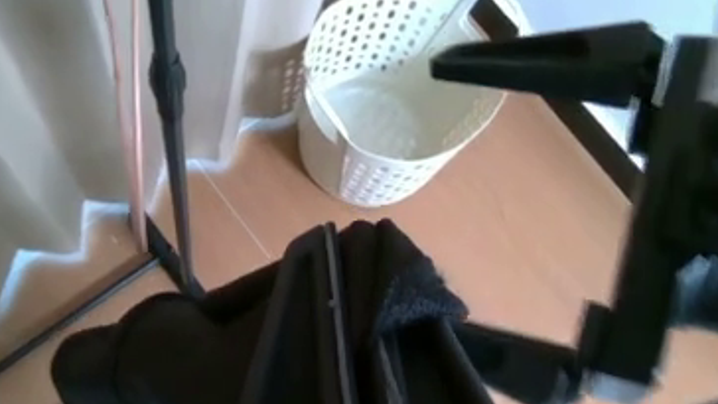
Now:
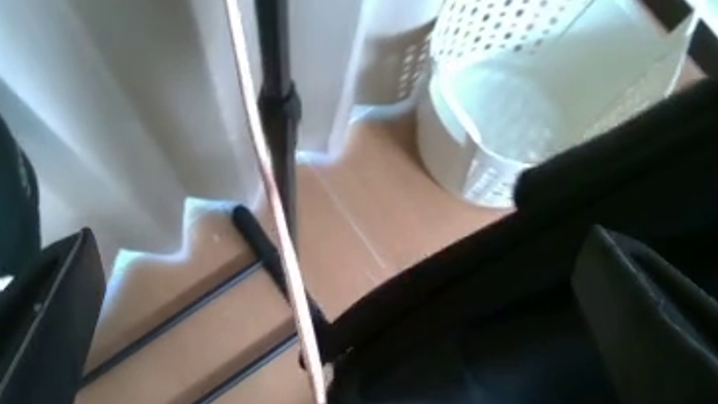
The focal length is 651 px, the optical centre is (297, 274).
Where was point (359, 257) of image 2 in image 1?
[249, 252]
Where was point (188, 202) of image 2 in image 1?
[86, 204]
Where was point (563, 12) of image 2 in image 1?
[418, 36]
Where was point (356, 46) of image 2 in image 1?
[239, 58]
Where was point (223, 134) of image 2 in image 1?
[120, 132]
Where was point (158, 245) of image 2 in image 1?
[57, 244]
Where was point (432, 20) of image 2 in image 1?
[306, 37]
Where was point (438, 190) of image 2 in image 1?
[321, 194]
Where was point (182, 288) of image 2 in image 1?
[80, 288]
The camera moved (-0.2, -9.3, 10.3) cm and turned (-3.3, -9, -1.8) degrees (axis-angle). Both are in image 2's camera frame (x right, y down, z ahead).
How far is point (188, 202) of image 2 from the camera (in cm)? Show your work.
Same point in image 1: (86, 204)
Lens distortion: small
Corrected for the turn = (86, 204) rotated by (3.3, 9, 1.8) degrees = (196, 164)
Shift in y = 164 - 202 = -38 px
Pixels from centre = 164 - 274 = -110 px
Depth = (focal length * move down - pixels from centre * move ahead) / shift = (651 * (-9.3) - (-110) * 10.3) / (-38) = (-6054.3 - (-1133)) / (-38) = -4921.3 / (-38) = 129.5 cm
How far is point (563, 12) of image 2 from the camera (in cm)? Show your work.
Same point in image 1: (418, 36)
Lens distortion: small
Corrected for the turn = (418, 36) rotated by (3.3, 9, 1.8) degrees = (541, -13)
Shift in y = -13 - 12 = -25 px
Pixels from centre = -13 - 274 = -287 px
Depth = (focal length * move down - pixels from centre * move ahead) / shift = (651 * (-9.3) - (-287) * 10.3) / (-25) = (-6054.3 - (-2956.1)) / (-25) = -3098.2 / (-25) = 123.9 cm
